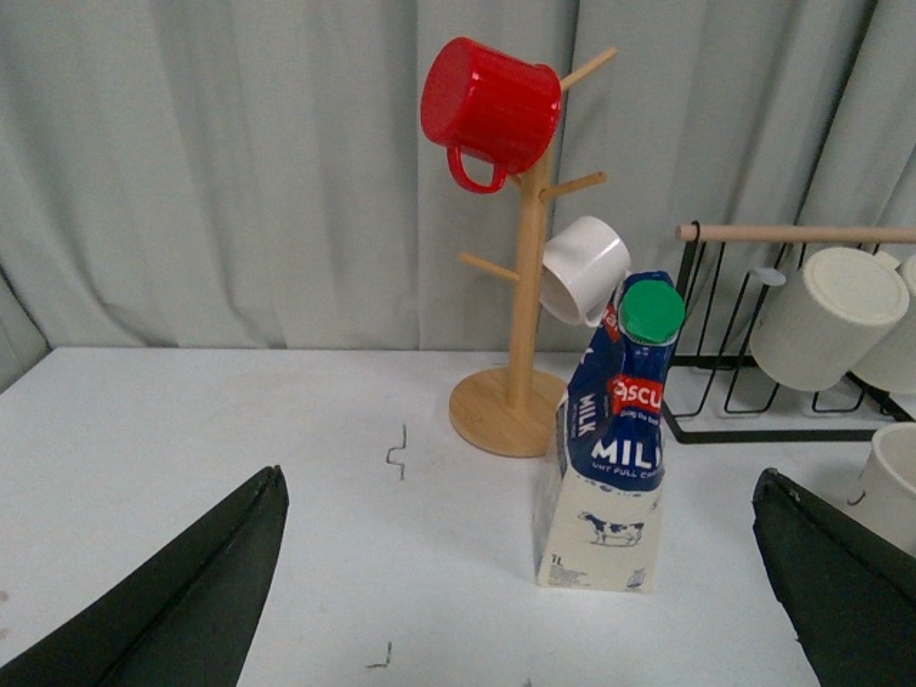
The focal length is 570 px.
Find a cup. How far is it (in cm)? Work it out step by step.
Pixel: (587, 258)
Opposite edges: (555, 315), (604, 223)
Size in pixels = sqrt((604 - 555)^2 + (315 - 223)^2) = 104 px
Actual size: about 8.7 cm
Depth = focal length * actual size / size in pixels = 570 * 8.7 / 104 = 47.7 cm
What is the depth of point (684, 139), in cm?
48.8
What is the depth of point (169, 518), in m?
0.417
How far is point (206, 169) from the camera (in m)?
0.487
